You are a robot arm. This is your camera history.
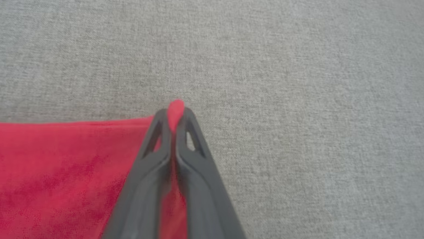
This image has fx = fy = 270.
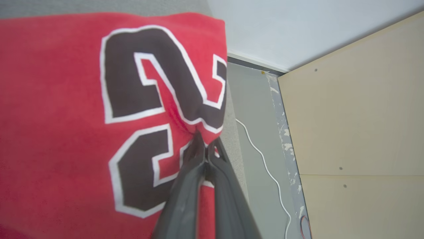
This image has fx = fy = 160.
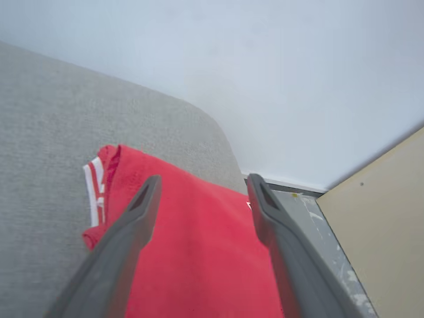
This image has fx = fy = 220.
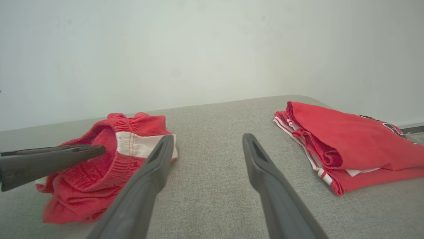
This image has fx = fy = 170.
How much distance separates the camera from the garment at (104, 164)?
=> Roughly 18.4 cm from the viewpoint.
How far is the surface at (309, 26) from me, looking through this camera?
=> Maybe 56.5 cm.
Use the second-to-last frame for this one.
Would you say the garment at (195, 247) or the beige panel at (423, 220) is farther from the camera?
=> It's the beige panel.
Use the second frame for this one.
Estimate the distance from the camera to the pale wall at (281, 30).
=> The camera is 59.0 cm from the pale wall at (281, 30).
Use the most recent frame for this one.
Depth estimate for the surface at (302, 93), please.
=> About 65.4 cm from the camera.
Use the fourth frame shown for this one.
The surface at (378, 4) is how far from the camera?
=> Roughly 55.1 cm from the viewpoint.
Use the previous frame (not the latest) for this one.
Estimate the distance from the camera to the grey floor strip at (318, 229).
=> Approximately 88.7 cm.
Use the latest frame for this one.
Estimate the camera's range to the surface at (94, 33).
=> 52.5 cm or so.
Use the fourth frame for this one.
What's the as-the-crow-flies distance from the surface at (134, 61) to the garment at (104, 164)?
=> I get 46.3 cm.
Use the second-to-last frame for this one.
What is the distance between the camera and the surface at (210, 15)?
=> 40.1 cm, roughly.
